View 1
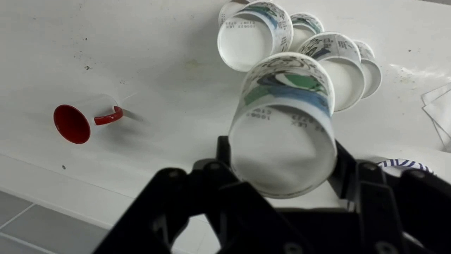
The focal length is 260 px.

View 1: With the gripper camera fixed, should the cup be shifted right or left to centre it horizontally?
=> right
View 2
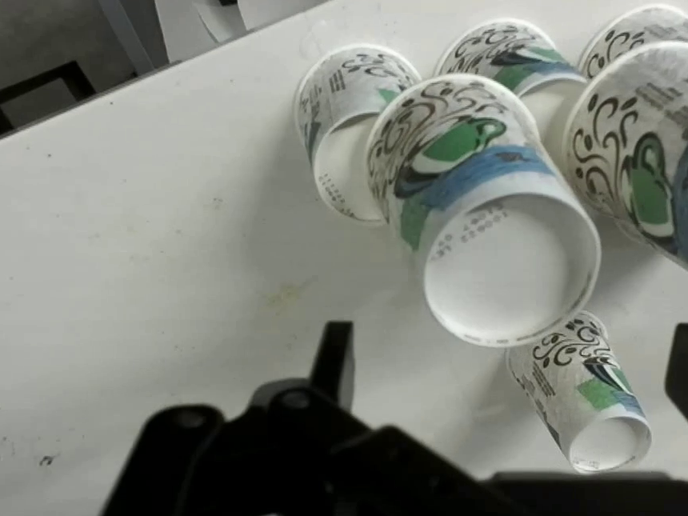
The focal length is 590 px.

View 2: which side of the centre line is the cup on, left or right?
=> right
